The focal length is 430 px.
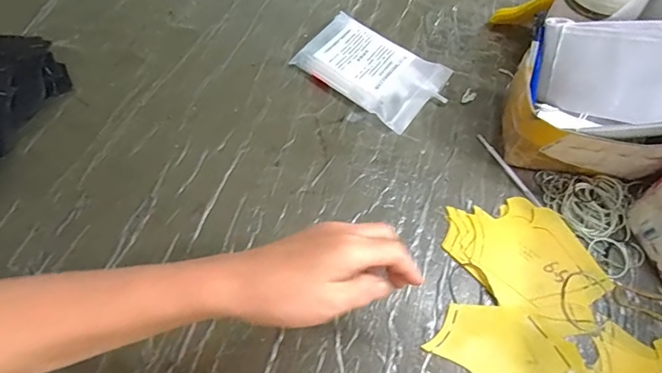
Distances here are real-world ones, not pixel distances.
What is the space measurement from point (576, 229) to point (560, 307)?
0.089 metres

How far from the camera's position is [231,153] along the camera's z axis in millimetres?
493

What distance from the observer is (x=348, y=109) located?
52.3 cm

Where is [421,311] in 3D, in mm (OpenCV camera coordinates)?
(88, 120, 407)

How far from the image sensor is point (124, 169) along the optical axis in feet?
1.579

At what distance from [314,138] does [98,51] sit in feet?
0.991

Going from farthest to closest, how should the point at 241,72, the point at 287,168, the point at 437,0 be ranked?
the point at 437,0 → the point at 241,72 → the point at 287,168

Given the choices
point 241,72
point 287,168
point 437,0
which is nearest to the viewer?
point 287,168

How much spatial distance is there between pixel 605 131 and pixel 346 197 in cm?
26.2

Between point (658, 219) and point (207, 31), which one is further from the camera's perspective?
point (207, 31)

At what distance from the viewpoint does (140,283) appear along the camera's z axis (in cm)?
25.6

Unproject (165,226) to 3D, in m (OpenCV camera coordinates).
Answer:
(-0.170, 0.041, 0.448)

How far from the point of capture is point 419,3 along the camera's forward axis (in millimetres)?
605

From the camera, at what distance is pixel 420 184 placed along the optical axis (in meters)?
0.474

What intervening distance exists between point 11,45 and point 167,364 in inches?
16.76

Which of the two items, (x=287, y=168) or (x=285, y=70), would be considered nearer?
(x=287, y=168)

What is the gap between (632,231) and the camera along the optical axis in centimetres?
43.6

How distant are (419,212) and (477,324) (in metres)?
0.126

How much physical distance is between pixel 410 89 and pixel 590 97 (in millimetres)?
194

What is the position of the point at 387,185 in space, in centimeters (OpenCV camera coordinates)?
(6.3, -0.2, 47.3)

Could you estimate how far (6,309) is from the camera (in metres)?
0.246

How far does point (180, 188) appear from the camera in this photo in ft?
1.545
